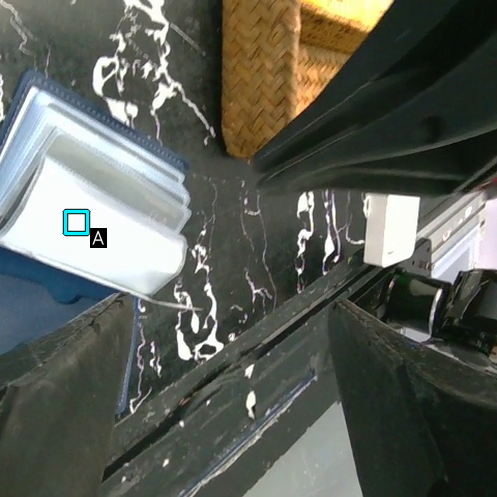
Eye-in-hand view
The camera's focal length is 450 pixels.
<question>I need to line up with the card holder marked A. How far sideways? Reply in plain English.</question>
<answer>Laterally, the card holder marked A lies away from the gripper tips by 73 mm left.</answer>
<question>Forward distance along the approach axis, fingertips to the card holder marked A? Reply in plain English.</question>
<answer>The approach depth from the fingertips to the card holder marked A is about 65 mm.</answer>
